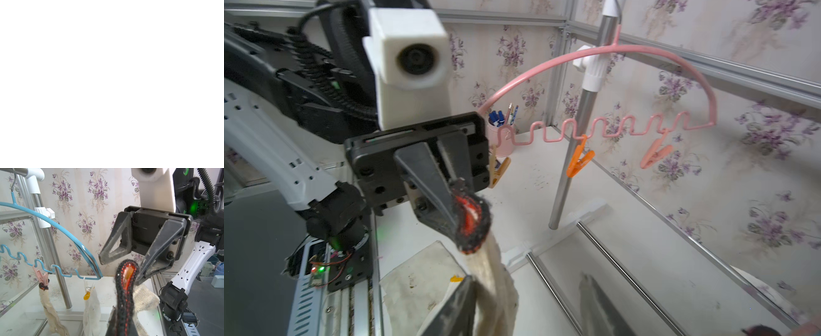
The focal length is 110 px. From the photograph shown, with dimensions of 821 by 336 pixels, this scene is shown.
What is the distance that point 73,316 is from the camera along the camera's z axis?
0.45 m

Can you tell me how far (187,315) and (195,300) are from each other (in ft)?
0.39

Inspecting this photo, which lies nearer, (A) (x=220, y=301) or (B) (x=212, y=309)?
(B) (x=212, y=309)

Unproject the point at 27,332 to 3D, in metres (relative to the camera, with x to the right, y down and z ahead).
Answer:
(-0.323, 0.294, 0.440)

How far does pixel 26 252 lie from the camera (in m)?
0.69

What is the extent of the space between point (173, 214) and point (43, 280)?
341 millimetres

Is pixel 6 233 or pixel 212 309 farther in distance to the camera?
pixel 6 233

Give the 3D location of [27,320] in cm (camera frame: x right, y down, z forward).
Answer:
(-35.8, 27.6, 48.8)

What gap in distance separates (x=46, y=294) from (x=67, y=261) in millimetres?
528

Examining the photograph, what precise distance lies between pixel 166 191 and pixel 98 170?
22.39 inches

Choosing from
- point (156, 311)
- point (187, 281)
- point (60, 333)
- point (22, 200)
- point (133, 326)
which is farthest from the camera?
point (22, 200)

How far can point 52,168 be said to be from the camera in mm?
614

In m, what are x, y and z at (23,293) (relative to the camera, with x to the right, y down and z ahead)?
(-0.494, 0.218, 0.648)

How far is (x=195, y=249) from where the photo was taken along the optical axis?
1.198ft

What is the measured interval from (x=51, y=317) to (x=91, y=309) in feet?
0.48

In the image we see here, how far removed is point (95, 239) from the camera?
28.56 inches

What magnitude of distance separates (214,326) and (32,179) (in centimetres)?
74.2

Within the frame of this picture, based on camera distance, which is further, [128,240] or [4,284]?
[4,284]

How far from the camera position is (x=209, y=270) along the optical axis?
0.62 metres

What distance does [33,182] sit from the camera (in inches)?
10.88

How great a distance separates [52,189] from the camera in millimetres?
655

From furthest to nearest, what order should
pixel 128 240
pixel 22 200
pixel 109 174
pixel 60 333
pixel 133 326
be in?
pixel 22 200 > pixel 109 174 > pixel 60 333 > pixel 128 240 > pixel 133 326

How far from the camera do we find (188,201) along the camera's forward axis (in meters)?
0.20
